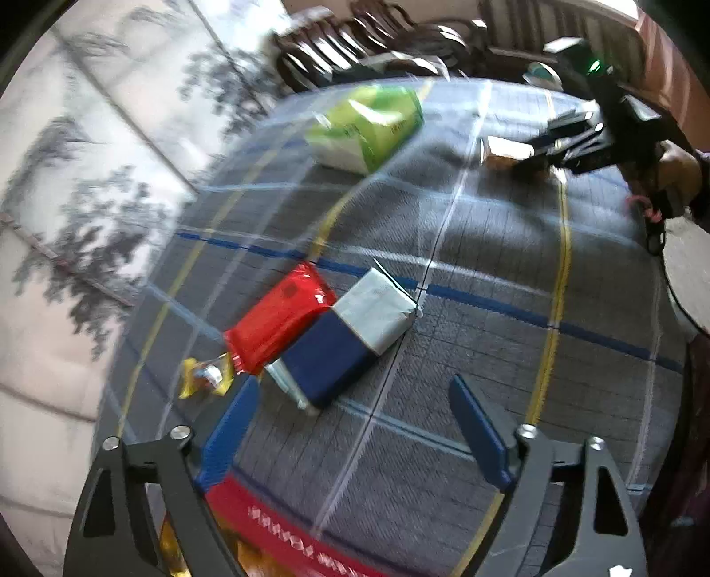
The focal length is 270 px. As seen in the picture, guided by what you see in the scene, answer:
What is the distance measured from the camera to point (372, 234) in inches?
9.39

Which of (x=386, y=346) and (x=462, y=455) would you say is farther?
(x=386, y=346)

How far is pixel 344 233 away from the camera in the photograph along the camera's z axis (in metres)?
0.24

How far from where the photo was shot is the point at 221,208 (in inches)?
14.25

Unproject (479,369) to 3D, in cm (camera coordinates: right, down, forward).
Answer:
(8.3, 4.5, 16.3)

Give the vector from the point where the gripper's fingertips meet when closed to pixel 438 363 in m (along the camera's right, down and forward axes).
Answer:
(0.057, 0.007, 0.045)

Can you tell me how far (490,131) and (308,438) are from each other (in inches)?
14.34

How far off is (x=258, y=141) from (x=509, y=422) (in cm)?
55.2

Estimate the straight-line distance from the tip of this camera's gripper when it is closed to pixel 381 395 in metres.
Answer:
0.06

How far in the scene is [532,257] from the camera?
178 millimetres

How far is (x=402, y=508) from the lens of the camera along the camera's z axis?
14.0cm

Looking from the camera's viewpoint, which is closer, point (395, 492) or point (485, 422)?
point (485, 422)

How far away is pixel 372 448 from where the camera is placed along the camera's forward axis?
6.51 inches

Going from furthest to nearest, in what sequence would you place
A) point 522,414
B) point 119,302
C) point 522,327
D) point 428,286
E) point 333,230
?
point 119,302, point 333,230, point 428,286, point 522,327, point 522,414

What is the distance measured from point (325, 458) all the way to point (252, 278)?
0.18 m

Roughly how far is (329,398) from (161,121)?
1069mm

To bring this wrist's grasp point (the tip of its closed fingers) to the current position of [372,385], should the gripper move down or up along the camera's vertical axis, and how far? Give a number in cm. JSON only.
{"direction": "down", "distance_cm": 2.4}

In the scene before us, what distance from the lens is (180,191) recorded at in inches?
31.89

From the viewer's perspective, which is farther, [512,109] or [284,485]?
[512,109]

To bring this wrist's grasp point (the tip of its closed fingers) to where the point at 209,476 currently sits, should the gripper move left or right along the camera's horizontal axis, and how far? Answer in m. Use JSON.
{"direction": "left", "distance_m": 0.040}

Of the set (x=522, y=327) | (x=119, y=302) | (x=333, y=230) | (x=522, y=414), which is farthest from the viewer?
(x=119, y=302)

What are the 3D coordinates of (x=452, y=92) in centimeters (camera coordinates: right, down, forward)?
(15.3, -32.5, 31.2)

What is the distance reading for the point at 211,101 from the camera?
75.4 centimetres

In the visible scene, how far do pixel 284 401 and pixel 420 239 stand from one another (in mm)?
171

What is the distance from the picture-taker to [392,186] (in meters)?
0.25

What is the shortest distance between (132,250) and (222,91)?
2.356 feet

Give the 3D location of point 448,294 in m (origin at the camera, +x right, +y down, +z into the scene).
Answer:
(0.069, -0.005, 0.192)
